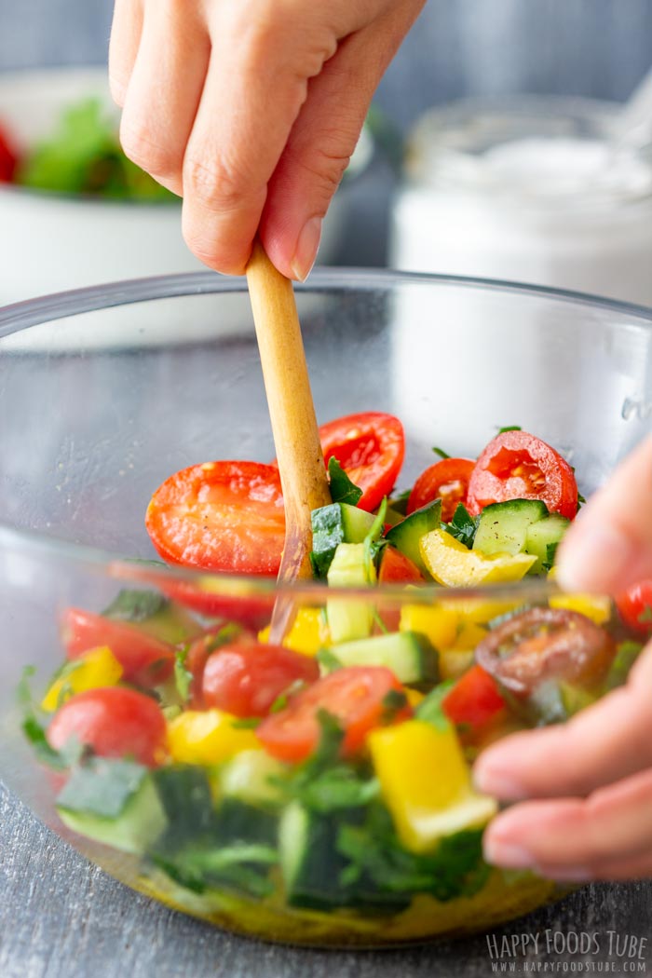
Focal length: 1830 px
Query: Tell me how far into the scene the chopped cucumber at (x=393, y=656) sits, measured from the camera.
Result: The camera sees the chopped cucumber at (x=393, y=656) at a depth of 50.1 cm.
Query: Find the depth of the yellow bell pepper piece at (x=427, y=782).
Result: Relative to the camera, the yellow bell pepper piece at (x=427, y=782) sits at a depth of 49.5 cm.
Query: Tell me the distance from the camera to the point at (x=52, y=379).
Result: In this image, the depth of the point at (x=52, y=379) is roughly 70.6 cm.
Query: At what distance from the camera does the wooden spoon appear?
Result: The range from the camera to the wooden spoon is 65.1 cm.
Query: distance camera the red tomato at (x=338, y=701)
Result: Along the camera's viewing axis, the red tomato at (x=338, y=701) is 49.9 cm out.
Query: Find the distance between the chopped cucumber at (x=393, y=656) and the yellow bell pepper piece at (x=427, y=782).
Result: The estimated distance from the yellow bell pepper piece at (x=427, y=782) to the chopped cucumber at (x=393, y=656) is 3.5 cm.
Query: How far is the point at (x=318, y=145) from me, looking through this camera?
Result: From the lens, the point at (x=318, y=145) is about 62.1 cm away.
